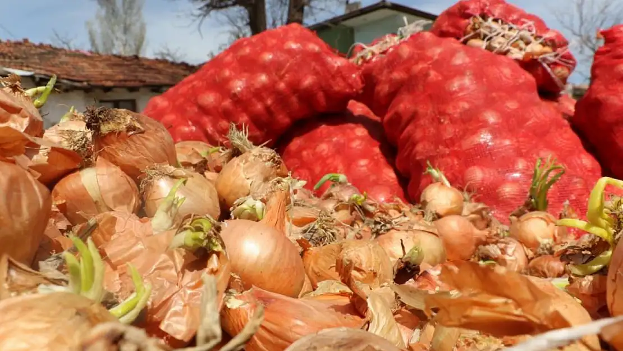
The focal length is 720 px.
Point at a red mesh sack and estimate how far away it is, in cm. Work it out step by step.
Location: (259, 87)
Endpoints: (145, 113), (354, 65)
Size in the image = √((354 - 145)² + (113 - 65)²) = 214 px
Real size ≈ 65.0 cm
Depth = focal length · real size / size in the image = 720 · 65.0 / 214 = 218.7 cm
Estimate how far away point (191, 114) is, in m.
2.159
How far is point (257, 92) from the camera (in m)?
2.141
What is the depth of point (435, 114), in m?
2.019
